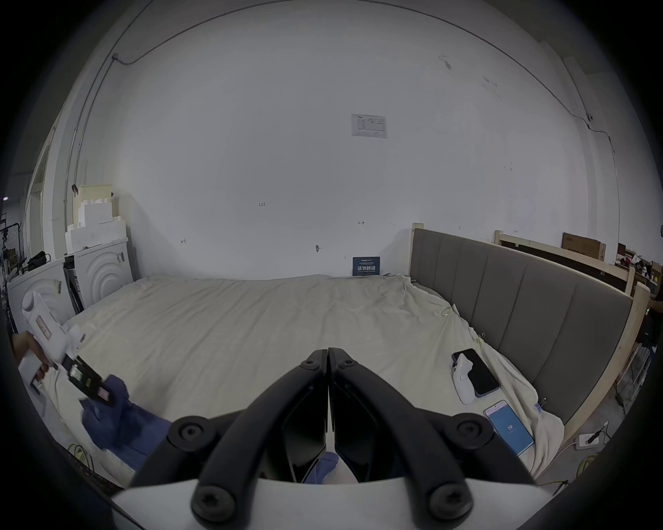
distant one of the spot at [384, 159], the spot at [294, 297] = spot at [384, 159]
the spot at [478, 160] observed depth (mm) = 1055
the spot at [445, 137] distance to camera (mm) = 1019
